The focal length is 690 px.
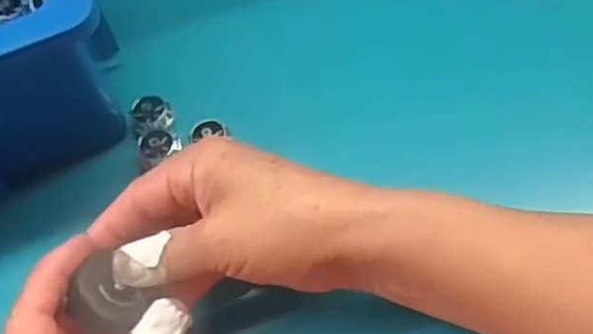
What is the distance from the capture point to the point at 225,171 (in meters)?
0.310

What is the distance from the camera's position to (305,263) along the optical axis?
0.291 metres

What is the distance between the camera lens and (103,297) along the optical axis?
31.1 cm

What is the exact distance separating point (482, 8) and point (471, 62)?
0.041 metres

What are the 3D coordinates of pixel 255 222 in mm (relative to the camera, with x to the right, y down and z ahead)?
(-17, 24, 292)

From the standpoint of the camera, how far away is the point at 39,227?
422 millimetres

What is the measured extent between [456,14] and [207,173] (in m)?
0.242

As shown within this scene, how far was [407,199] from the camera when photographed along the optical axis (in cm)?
28.5

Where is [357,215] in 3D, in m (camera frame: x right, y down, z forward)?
(0.026, 0.020, 0.286)

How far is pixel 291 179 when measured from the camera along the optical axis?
0.967 ft

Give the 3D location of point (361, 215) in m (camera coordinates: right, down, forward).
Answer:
(0.028, 0.020, 0.285)

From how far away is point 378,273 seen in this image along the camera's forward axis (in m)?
0.296

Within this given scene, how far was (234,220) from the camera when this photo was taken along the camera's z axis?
0.294 m

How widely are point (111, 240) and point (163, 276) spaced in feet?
0.108

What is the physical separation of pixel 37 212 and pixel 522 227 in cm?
28.5

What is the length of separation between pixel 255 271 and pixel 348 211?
0.048m

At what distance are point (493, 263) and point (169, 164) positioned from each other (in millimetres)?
155

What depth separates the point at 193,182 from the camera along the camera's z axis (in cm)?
31.5
